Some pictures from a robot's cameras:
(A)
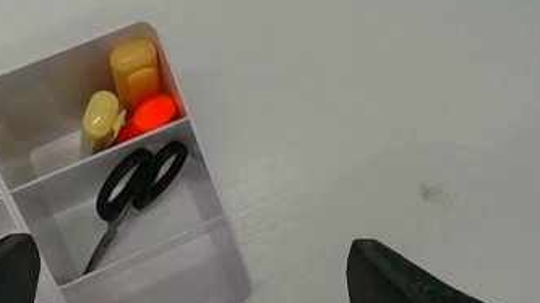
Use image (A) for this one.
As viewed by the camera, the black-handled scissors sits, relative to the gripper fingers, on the left.
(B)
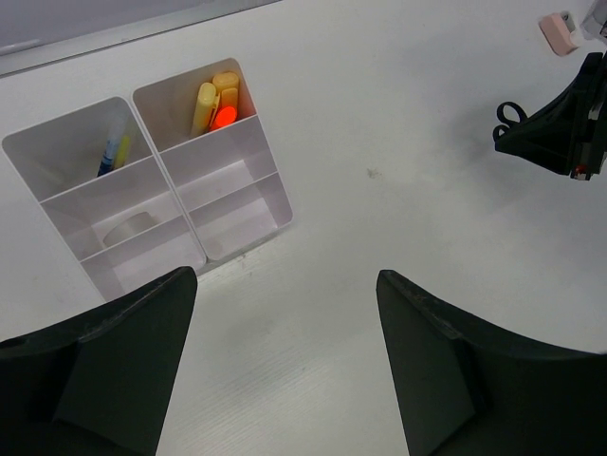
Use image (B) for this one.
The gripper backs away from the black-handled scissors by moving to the left.
